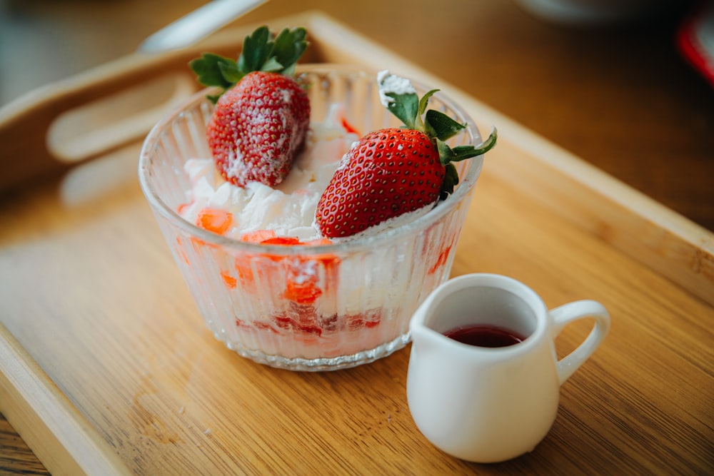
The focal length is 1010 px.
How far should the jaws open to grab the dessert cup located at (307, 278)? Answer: 9.1 cm.
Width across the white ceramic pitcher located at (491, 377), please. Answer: 4.8 cm.
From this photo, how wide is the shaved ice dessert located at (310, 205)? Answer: 10.2 cm.
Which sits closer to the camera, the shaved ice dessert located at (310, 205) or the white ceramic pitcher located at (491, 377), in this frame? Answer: The white ceramic pitcher.
